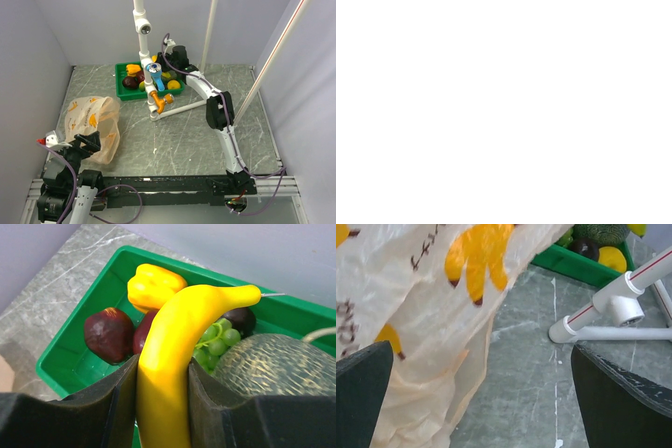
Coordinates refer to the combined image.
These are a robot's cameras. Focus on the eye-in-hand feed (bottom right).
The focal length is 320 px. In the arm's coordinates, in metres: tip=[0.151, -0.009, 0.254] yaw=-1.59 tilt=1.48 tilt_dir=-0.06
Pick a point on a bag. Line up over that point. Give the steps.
Bag: at (369, 259)
Where the gripper would land: (375, 439)
Gap right in the image: about -0.058 m
Gap up in the image: about 0.053 m
Image right, in the arm's axes = (cos(yaw), sin(yaw)) = (cos(-1.59), sin(-1.59)) = (-0.019, -1.000)
Image up, in the arm's axes = (-sin(yaw), cos(yaw)) = (1.000, -0.019)
Move = gap right * image right + gap up * image up = -0.058 * (-0.019, -1.000) + 0.053 * (1.000, -0.019) = (0.054, 0.057) m
Target = tip + move = (0.151, -0.009) + (0.054, 0.057) = (0.205, 0.048) m
Length of the move = sqrt(0.054^2 + 0.057^2) = 0.079 m
Lined up to begin with (within 0.02 m)? 0.079 >= 0.02, so no
